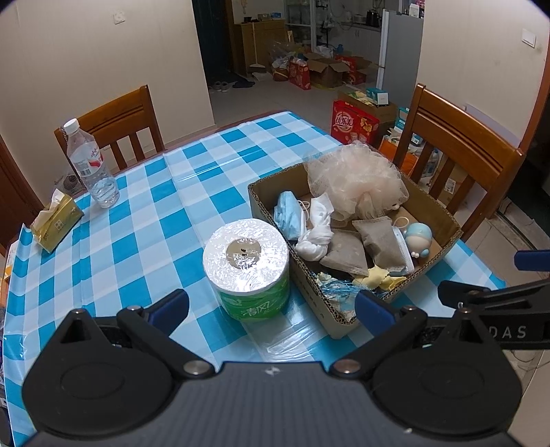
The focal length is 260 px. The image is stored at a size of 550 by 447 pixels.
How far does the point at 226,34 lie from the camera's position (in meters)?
2.978

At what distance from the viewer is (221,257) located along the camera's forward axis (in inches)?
11.19

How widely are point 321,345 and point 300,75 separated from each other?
10.618 feet

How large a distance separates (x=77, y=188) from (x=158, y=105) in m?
0.932

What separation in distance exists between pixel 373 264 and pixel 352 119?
5.462 ft

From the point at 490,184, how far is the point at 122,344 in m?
0.756

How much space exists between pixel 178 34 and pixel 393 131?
5.701 ft

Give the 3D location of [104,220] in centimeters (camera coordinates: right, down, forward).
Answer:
(-37.0, -2.2, 47.9)

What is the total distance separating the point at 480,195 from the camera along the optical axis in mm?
1309

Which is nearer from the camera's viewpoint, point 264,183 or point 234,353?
point 234,353

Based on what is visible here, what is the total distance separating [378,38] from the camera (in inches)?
118.22

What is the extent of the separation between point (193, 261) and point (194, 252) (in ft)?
0.062

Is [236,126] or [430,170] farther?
[430,170]

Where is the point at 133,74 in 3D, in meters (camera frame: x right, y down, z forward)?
(-1.046, -1.177, 1.454)

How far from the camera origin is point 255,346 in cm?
31.0

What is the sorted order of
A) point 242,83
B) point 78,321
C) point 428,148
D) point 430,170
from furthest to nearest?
point 242,83
point 430,170
point 428,148
point 78,321

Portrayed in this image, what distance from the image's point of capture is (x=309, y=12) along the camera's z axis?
8.919 ft

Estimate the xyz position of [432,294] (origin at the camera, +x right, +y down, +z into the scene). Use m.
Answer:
(0.247, 0.098, 0.331)

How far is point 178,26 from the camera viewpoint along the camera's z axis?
137.3 cm

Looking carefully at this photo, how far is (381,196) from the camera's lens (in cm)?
34.8

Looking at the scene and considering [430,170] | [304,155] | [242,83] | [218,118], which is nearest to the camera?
[304,155]

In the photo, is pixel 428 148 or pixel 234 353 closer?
pixel 234 353

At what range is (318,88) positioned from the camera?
2.836 metres
